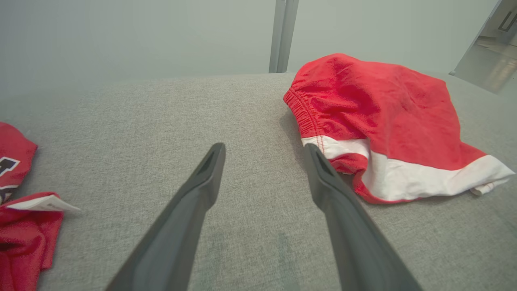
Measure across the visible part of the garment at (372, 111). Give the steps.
Physical span ≈ 17.2 cm
Edges: (329, 55), (436, 195)
Apparent span = √((436 - 329)² + (195 - 55)²) = 176 px
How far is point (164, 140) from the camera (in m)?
0.212
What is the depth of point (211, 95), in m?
0.296
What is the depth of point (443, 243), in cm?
15.5
